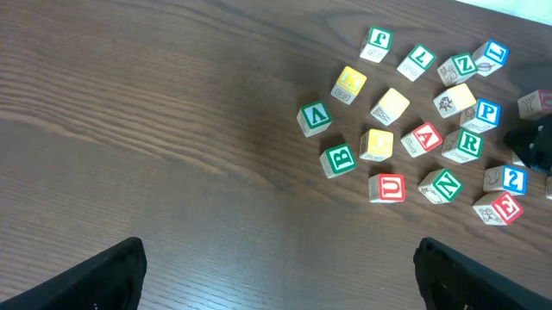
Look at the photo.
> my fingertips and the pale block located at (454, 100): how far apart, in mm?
357
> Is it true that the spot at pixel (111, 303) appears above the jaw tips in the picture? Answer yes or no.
no
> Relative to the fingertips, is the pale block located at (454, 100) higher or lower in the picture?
higher
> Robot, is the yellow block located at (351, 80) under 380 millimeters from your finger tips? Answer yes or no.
yes
